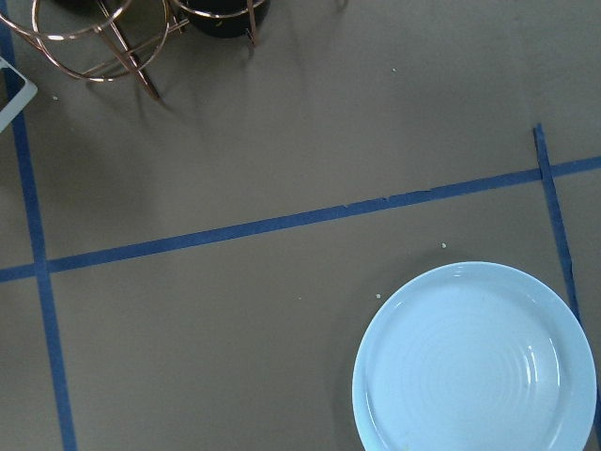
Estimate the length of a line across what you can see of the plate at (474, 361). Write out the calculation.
Physical span ≈ 18.1 cm
Edge pixels: (357, 356), (591, 356)
Span in pixels = 591 - 357 = 234 px
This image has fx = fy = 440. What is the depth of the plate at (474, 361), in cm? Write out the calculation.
Depth = focal length · physical span / span in pixels = 440 · 18.1 / 234 = 34.0 cm
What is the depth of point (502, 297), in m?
0.341
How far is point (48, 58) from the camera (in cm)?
33.3
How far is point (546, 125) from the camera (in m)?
0.353
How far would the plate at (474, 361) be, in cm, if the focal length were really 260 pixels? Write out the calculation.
Depth = focal length · physical span / span in pixels = 260 · 18.1 / 234 = 20.1 cm
